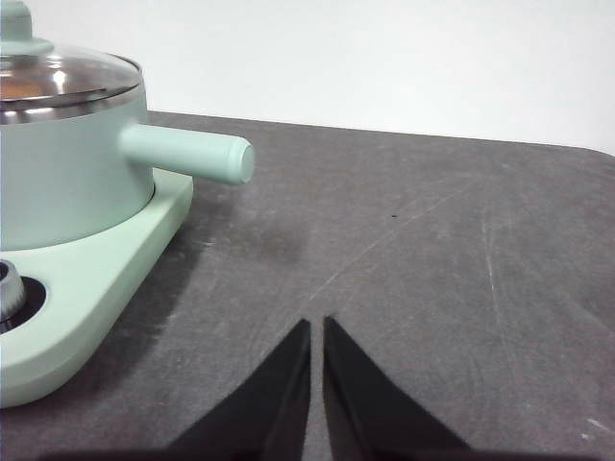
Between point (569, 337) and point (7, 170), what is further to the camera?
point (569, 337)

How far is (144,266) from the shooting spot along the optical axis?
0.29 metres

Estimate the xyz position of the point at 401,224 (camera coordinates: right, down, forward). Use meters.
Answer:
(0.089, -0.005, 0.449)

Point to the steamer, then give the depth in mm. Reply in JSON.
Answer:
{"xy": [67, 183], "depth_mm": 265}

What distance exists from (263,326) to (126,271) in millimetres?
99

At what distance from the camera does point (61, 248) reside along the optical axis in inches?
10.82

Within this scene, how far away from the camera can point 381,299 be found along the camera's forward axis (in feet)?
1.12

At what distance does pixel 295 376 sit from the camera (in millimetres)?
88

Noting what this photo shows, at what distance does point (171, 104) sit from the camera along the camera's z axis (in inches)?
28.37

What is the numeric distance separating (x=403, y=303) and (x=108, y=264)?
0.693 feet

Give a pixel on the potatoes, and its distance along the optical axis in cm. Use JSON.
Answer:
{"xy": [17, 86], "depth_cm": 23.9}

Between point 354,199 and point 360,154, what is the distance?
149mm

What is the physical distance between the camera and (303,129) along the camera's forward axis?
2.285ft

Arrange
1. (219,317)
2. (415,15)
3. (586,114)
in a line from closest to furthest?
(219,317) → (415,15) → (586,114)

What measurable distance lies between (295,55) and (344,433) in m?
0.66

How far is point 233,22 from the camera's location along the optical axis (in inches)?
25.77

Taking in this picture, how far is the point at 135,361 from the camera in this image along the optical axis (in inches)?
10.72

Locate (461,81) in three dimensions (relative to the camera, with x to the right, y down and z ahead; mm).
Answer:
(227, -229, 674)

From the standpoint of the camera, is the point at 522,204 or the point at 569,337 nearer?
the point at 569,337
